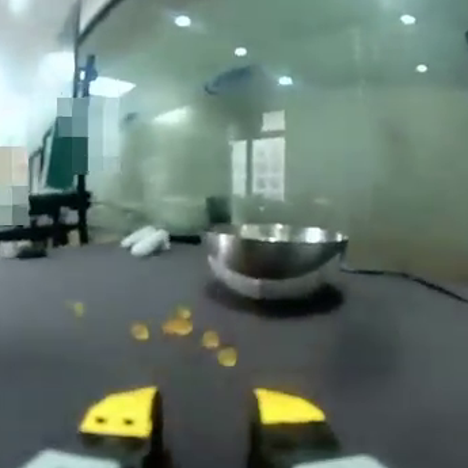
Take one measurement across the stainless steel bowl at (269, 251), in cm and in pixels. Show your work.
Actual size ≈ 16.1 cm
Opposite edges: (209, 251), (345, 251)
Apparent size = 345 - 209 = 136 px
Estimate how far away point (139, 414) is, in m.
0.08
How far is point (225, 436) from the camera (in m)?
0.15
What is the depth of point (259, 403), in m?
0.10
